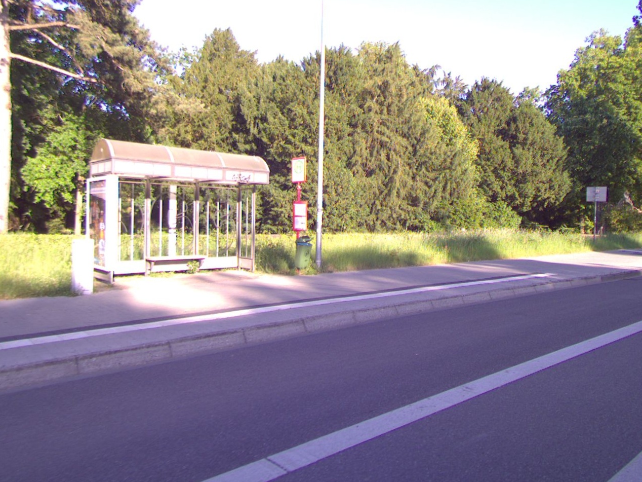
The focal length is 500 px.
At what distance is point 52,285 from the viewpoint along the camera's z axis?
927 cm

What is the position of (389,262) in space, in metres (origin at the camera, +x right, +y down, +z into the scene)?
(2.08, 0.63, 15.39)

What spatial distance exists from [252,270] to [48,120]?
32.4 metres

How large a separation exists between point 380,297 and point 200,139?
122 ft

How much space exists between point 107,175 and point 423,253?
1026cm

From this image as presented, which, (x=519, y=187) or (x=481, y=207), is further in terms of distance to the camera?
(x=519, y=187)

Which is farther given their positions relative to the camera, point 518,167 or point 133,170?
point 518,167

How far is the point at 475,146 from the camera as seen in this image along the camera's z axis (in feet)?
150

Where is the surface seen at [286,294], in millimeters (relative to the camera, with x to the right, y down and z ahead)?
(-635, 932, 9275)

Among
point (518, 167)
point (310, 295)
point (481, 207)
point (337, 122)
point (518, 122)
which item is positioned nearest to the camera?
point (310, 295)

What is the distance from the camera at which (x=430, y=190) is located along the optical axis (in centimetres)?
4033

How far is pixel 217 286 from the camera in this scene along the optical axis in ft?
33.5

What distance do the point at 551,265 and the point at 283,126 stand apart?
25513 mm

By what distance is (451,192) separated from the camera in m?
43.0

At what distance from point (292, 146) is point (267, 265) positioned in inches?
1000

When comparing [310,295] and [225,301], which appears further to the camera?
[310,295]

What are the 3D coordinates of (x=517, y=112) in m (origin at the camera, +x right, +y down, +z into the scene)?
(19.78, -12.40, 50.14)

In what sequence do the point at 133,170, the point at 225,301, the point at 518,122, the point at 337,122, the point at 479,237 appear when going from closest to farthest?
the point at 225,301 → the point at 133,170 → the point at 479,237 → the point at 337,122 → the point at 518,122

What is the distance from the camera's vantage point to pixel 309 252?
1506 cm

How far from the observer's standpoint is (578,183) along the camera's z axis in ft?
190

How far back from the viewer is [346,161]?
136 ft

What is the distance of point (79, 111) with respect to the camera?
39.4 metres

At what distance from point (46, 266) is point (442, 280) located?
8827 mm
